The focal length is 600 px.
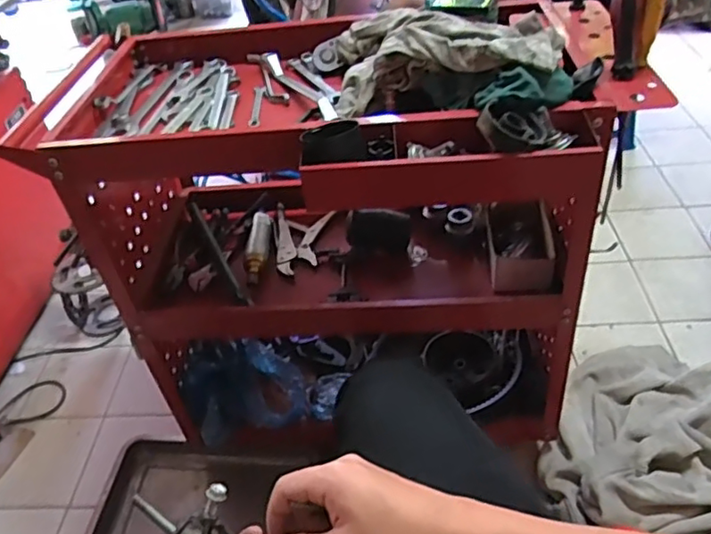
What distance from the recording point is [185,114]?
799 mm

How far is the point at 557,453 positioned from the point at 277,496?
0.744 m

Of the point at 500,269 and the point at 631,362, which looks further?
the point at 631,362

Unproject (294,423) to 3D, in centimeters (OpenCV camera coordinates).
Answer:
(-10.7, 27.5, 105.4)

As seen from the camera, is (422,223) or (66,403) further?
(66,403)

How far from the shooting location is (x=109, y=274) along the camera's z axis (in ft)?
2.715

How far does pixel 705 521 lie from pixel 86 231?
966 millimetres

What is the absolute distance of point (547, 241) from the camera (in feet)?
2.980

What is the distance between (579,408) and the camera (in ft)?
3.646

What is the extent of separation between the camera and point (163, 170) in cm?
101.4

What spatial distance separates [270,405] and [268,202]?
364 mm

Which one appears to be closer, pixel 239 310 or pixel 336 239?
pixel 239 310

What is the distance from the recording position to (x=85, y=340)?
1423 mm

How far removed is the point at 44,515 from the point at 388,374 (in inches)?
32.22

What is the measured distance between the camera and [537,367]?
1.097 m

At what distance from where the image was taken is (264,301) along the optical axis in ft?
3.061

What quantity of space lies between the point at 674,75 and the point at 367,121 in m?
1.776

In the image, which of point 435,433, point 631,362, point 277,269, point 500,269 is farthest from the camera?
point 631,362

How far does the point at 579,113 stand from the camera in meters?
0.618

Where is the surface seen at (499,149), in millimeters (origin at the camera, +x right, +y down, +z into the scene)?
(141, -115, 589)

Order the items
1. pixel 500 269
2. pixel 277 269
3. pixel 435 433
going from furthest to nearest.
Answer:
pixel 277 269 > pixel 500 269 > pixel 435 433

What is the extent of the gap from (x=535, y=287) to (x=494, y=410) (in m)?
0.318

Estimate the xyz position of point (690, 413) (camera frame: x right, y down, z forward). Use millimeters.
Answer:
(573, 250, 1044)
